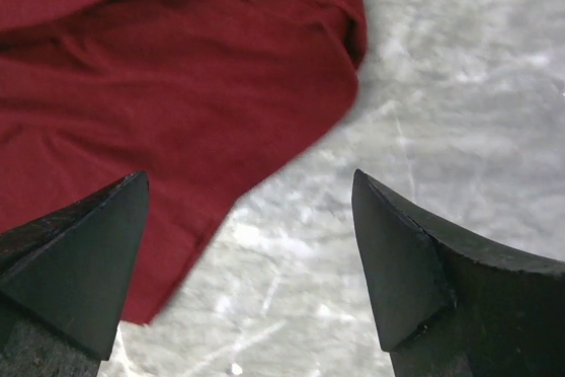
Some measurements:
From the hand's current position, the maroon cloth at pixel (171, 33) is to the left.
The estimated depth of the maroon cloth from the camera is 23.4 cm.
